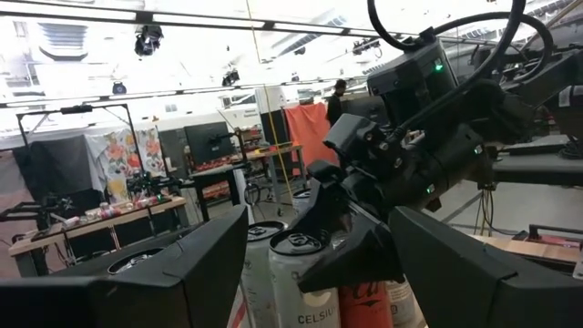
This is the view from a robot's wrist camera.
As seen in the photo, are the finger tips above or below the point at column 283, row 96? In the photo, the finger tips are below the point at column 283, row 96.
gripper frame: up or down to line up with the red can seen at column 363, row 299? To aim directly at the red can seen at column 363, row 299, the end effector must shift, in its own frame, down.
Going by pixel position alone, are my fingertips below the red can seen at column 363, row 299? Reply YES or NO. NO.
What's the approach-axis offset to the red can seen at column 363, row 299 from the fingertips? The approach depth from the fingertips to the red can seen at column 363, row 299 is about 12.6 centimeters.
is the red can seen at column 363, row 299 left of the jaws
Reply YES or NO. NO
